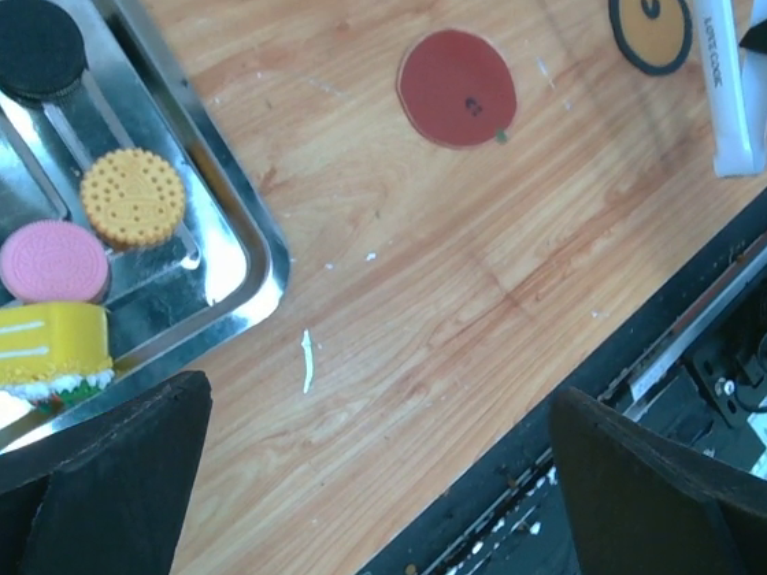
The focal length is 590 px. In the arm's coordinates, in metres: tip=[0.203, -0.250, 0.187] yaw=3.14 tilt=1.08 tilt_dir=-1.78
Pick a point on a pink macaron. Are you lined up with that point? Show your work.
Pink macaron: pixel (52, 259)
Where the gripper would land, going straight down: (260, 404)
Offset right in the image ≈ -0.103 m
Offset up in the image ≈ 0.065 m
Image right, in the arm's axes = (cos(yaw), sin(yaw)) = (cos(3.14), sin(3.14)) = (-1.000, 0.002)
Image up, in the arm's axes = (-sin(yaw), cos(yaw)) = (-0.002, -1.000)
Move = offset right × image right + offset up × image up = -0.103 × (-1.000, 0.002) + 0.065 × (-0.002, -1.000) = (0.103, -0.065) m
Target = tip + move = (0.203, -0.250) + (0.103, -0.065) = (0.306, -0.315) m
Distance to move = √(0.103² + (-0.065)²) = 0.122 m
Lined up (within 0.02 m)? 0.122 ≥ 0.02, so no
